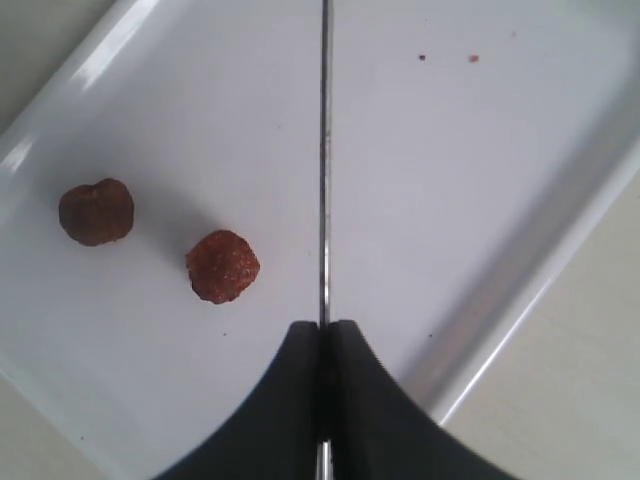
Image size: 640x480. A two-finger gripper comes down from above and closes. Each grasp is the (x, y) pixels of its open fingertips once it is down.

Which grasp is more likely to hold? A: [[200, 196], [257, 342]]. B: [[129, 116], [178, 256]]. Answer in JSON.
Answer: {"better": "A", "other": "finger_hits_object"}

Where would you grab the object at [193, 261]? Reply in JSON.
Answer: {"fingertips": [[218, 335], [236, 205]]}

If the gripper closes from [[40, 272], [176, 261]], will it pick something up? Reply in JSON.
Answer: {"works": false, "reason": "slips"}

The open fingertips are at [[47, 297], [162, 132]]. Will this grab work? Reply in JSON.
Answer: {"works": true}

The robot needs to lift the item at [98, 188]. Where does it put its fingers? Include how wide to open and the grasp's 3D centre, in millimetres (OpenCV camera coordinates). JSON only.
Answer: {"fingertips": [[84, 275], [123, 153]], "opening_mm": 48, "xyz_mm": [-81, -3, 188]}

